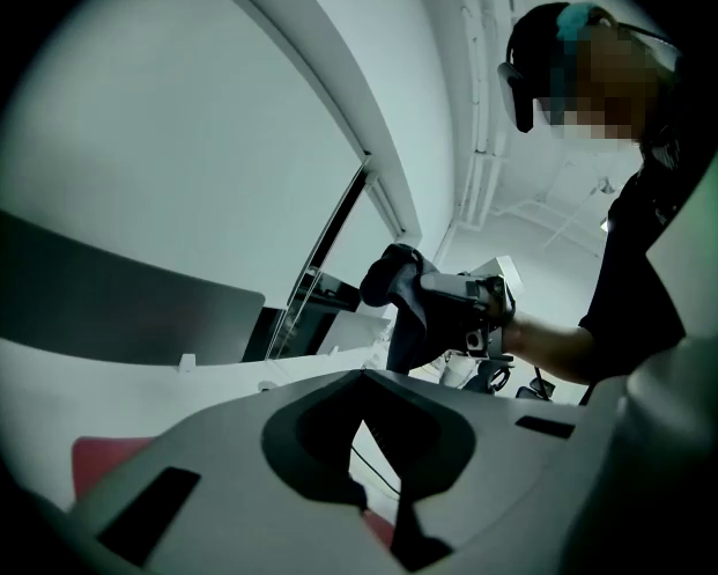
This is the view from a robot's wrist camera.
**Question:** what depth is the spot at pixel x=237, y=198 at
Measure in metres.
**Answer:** Depth: 0.412 m.

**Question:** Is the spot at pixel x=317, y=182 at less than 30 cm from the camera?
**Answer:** No

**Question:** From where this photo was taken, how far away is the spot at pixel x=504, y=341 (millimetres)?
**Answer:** About 194 mm.

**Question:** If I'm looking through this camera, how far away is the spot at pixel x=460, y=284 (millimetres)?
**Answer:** 188 mm from the camera.

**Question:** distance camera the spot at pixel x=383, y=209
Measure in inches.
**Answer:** Approximately 46.2 in.

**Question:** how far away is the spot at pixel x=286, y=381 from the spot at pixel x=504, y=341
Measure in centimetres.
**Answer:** Around 59.7 cm.

